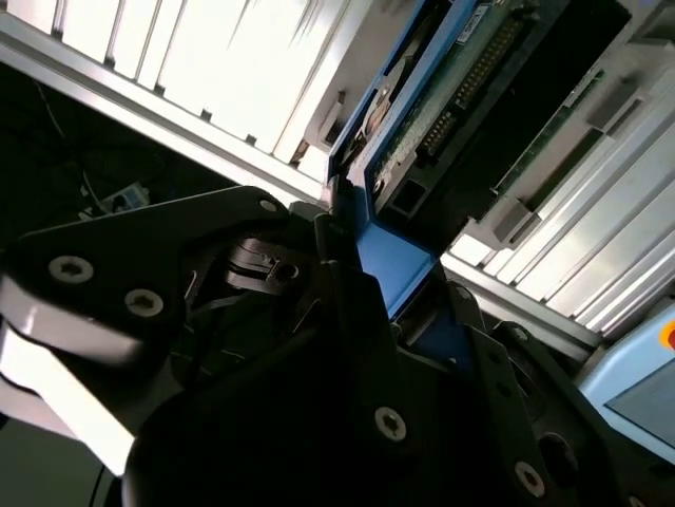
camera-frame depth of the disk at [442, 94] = 12.3 centimeters
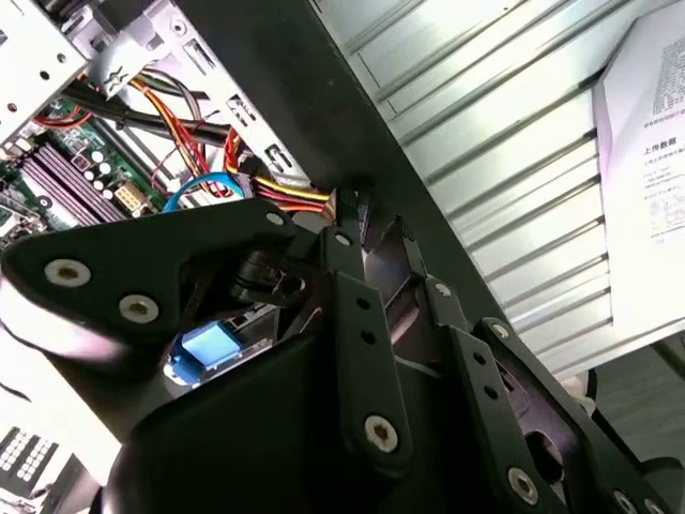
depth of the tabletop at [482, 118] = 32.8 centimeters
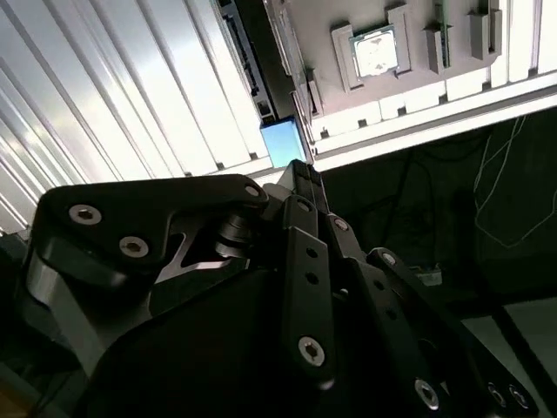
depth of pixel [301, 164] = 15.9 centimeters
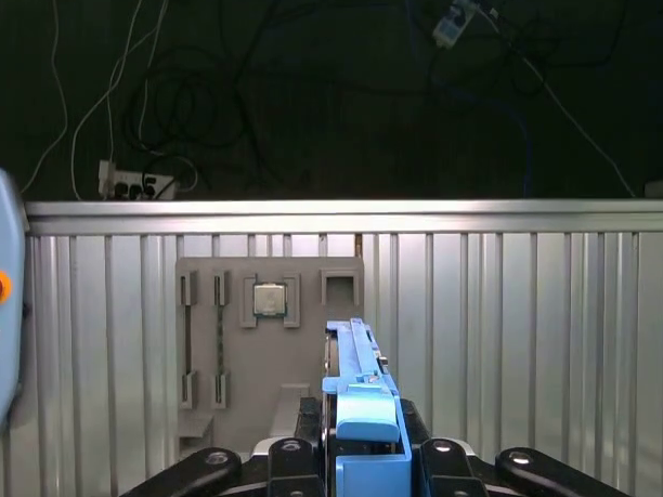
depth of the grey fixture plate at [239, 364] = 46.9 centimeters
